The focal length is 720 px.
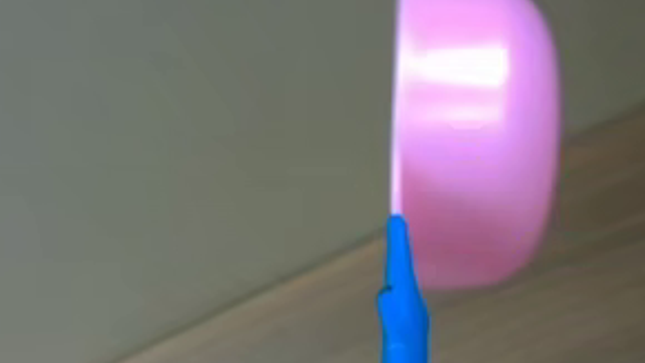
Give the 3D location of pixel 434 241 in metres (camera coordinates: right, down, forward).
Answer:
(0.022, 0.012, 0.137)

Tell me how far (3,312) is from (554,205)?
0.477 m

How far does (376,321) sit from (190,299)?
185mm

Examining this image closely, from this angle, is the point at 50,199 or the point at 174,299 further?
the point at 174,299

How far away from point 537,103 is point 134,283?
1.854ft

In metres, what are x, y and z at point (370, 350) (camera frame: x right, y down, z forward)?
(0.039, 0.135, 0.568)

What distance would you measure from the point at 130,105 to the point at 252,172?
0.105 meters

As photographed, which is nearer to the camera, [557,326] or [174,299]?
[557,326]

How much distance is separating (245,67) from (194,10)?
0.054 meters

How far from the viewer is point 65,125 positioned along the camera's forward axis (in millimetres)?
542

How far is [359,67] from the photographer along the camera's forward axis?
53.9 centimetres

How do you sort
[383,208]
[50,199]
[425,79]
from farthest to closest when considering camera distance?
[383,208] → [50,199] → [425,79]

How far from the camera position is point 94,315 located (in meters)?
0.667

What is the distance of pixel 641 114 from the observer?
23.01 inches

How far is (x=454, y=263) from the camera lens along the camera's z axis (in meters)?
0.142

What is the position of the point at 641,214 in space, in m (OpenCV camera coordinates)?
(0.243, 0.025, 0.521)

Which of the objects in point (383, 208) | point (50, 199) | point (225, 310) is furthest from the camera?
point (225, 310)

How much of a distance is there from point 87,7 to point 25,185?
0.158 metres

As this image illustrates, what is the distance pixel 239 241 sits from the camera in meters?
0.633

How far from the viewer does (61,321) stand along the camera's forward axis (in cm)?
66.6

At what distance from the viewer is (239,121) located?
0.557 metres

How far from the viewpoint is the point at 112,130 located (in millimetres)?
549

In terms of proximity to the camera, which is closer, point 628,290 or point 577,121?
point 628,290
